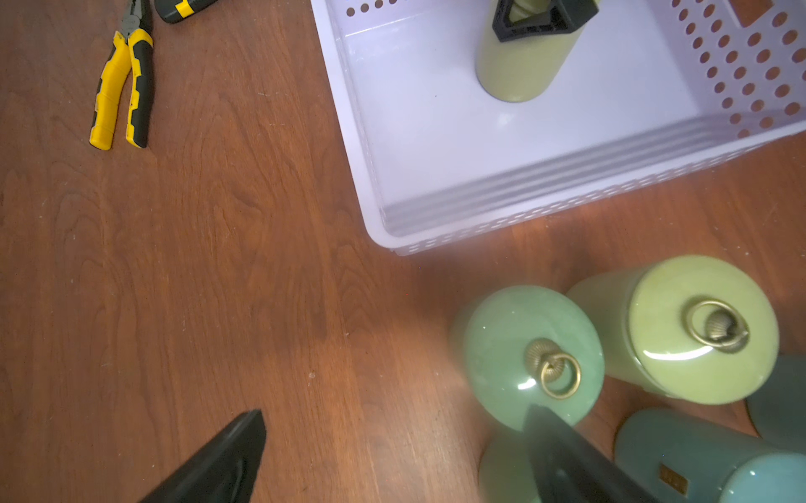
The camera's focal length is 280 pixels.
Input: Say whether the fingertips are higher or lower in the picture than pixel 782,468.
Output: higher
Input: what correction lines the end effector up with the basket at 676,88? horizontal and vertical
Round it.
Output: 27cm right / 10cm up
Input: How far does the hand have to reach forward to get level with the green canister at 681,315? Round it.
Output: 6cm
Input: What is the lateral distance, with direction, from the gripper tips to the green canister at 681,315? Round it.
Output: 16cm right
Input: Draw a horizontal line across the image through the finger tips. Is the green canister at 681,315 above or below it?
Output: above
